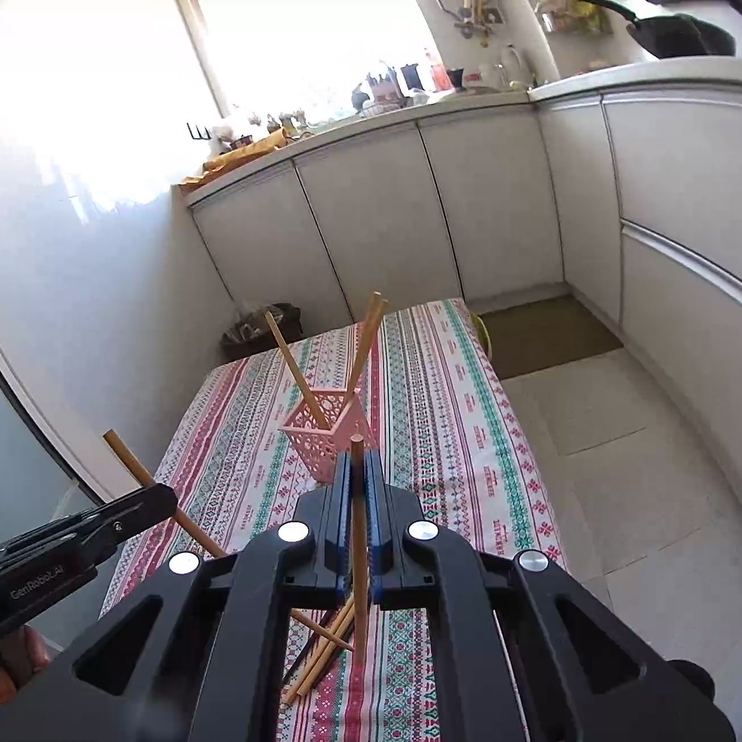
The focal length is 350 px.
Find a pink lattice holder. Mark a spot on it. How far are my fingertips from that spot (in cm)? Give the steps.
Where the fingertips would meet: pixel (361, 475), depth ≈ 12.9 cm
Pink lattice holder: pixel (318, 447), depth ≈ 38.8 cm
Forward = object depth − fingertip depth = 38.8 − 12.9 = 25.9 cm
Right of the fingertips ≈ -4.6 cm
Down from the fingertips ≈ 4.1 cm
Distance = √(forward² + right² + down²) = √(25.9² + (-4.6)² + 4.1²) = 26.6 cm
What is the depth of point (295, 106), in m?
1.264
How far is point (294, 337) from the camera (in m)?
1.079
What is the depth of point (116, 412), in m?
0.617
